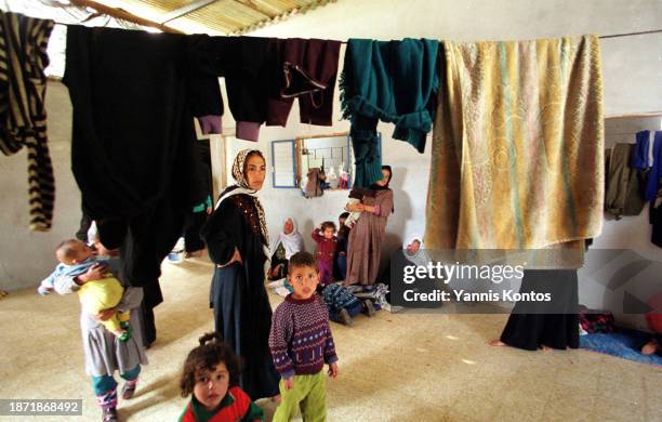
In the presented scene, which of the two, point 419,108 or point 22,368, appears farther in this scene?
point 22,368

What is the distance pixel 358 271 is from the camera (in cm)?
363

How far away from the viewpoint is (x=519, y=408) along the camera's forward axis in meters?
2.02

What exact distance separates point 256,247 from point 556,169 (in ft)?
4.60

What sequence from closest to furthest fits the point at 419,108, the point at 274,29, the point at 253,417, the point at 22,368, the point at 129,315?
the point at 419,108 < the point at 253,417 < the point at 129,315 < the point at 22,368 < the point at 274,29

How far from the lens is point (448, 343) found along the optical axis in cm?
279

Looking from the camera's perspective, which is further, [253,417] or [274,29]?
[274,29]

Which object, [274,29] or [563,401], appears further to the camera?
[274,29]

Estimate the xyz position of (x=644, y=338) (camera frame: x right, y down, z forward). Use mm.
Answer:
(2540, 1031, 2795)

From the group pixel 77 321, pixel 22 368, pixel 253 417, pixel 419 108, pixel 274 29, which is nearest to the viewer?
pixel 419 108

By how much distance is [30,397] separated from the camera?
7.06 feet

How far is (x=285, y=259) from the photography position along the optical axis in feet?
14.4

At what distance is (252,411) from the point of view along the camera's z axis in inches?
53.4

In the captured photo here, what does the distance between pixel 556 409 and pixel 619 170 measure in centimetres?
196

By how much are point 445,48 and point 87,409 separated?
266cm

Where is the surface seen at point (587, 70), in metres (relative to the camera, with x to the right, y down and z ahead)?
(0.78, -0.43, 1.05)

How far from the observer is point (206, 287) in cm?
418

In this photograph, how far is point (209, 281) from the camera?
4.38 meters

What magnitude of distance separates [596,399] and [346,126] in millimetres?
3225

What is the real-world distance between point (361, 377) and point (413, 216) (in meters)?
1.91

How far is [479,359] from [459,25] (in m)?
2.95

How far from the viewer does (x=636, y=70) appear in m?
2.67

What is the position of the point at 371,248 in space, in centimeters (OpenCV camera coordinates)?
(43, 40, 365)
